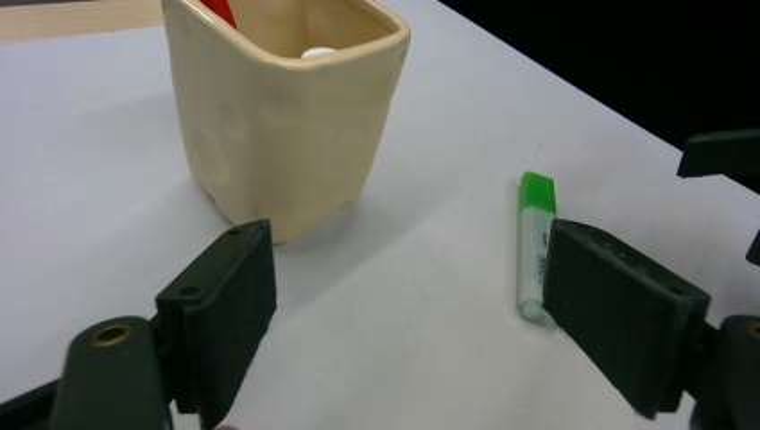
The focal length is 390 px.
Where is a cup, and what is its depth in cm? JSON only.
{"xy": [284, 111], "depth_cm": 14.1}
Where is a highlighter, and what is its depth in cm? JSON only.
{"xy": [536, 215], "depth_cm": 26.2}
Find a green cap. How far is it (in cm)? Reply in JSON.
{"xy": [536, 185], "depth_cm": 28.4}
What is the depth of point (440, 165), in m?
0.299
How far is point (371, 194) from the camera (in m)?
0.261
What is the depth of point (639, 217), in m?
0.319
